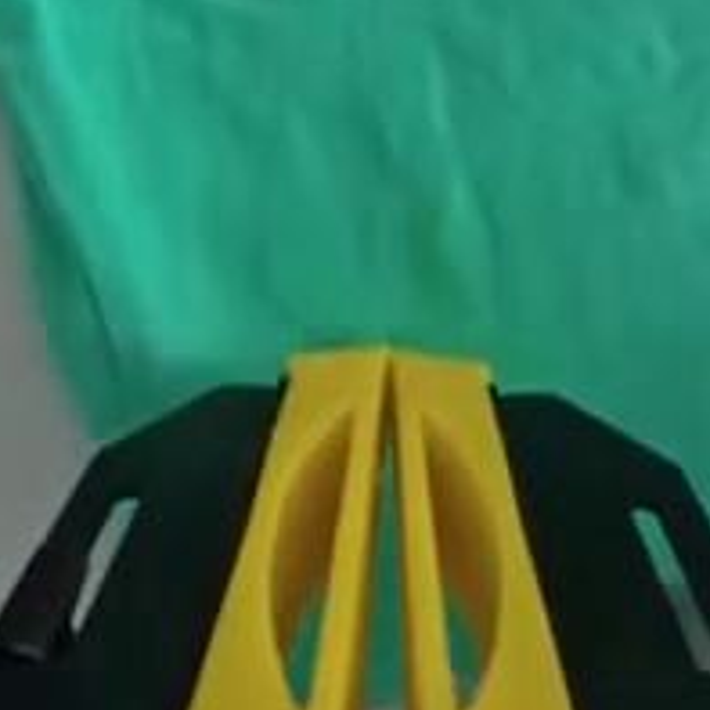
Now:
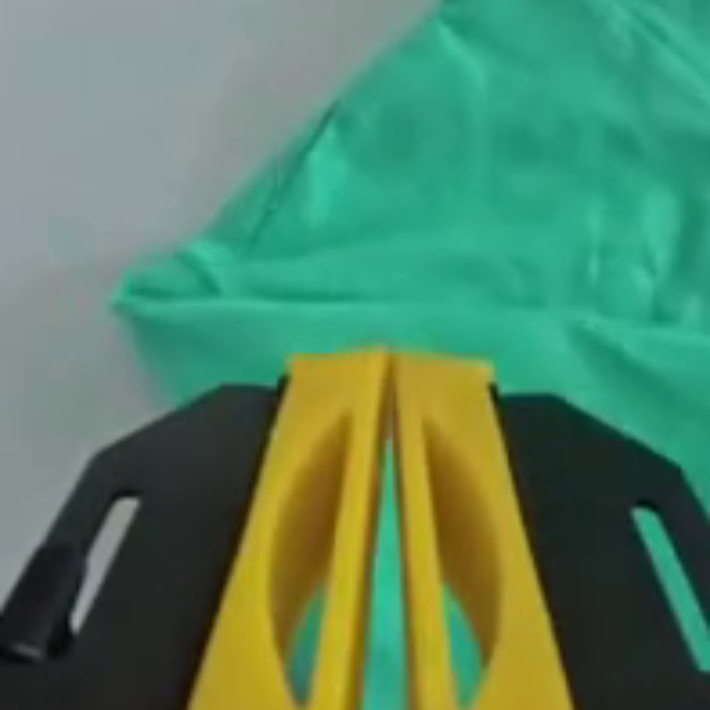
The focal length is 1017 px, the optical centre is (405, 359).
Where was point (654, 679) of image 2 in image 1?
on the gripper
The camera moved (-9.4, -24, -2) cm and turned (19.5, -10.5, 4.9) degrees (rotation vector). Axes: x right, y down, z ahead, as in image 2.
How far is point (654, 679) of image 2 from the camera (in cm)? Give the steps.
Match in image 1: it moves with the camera, so can't triangulate
Depth by eye ≈ 8.0 cm
